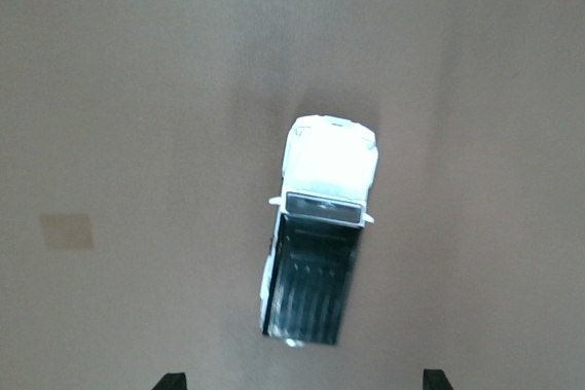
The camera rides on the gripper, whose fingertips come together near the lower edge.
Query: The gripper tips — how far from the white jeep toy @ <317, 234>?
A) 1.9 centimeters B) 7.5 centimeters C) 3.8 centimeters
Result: B
